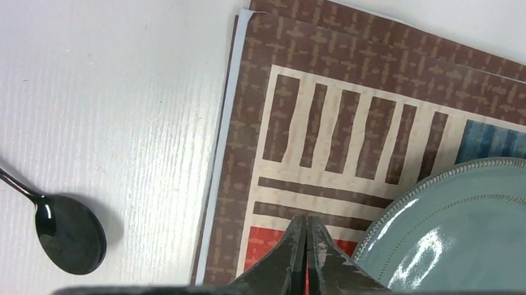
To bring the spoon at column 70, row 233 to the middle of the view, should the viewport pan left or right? left
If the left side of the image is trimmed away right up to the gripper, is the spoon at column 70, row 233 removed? yes
